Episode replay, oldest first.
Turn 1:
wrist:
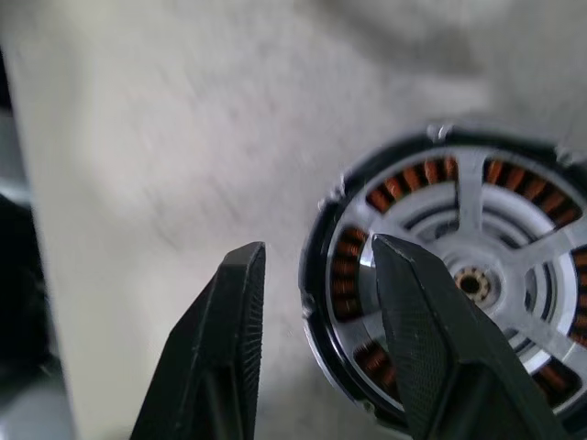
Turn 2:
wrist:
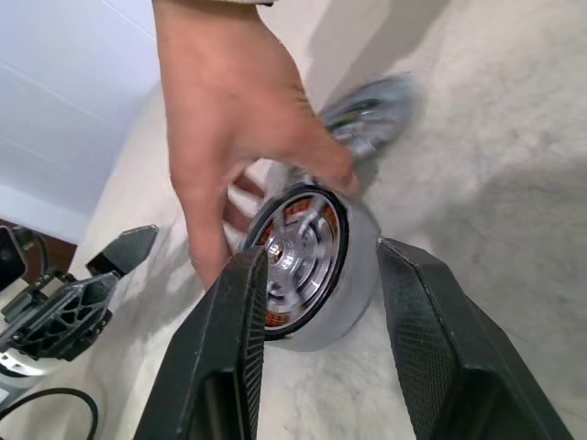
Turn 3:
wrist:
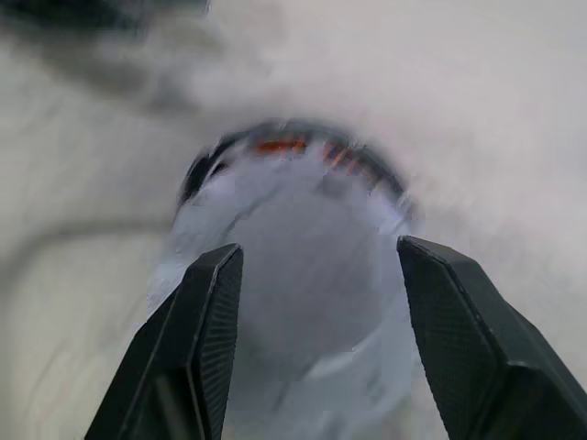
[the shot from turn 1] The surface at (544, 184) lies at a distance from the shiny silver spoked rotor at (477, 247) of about 2.6 centimeters.
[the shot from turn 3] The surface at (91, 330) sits 12.2 centimeters from the camera.
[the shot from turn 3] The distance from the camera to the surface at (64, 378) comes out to 11.5 centimeters.
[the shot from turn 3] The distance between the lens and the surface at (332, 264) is 12.1 centimeters.
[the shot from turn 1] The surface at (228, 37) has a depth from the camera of 14.8 centimeters.
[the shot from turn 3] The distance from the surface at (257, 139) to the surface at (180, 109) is 6.2 centimeters.
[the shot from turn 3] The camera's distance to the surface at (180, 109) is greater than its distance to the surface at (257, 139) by 3.9 centimeters.
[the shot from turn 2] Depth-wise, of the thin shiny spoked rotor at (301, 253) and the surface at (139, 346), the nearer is the thin shiny spoked rotor at (301, 253).
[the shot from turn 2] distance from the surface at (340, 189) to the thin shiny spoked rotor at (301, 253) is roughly 3.6 centimeters
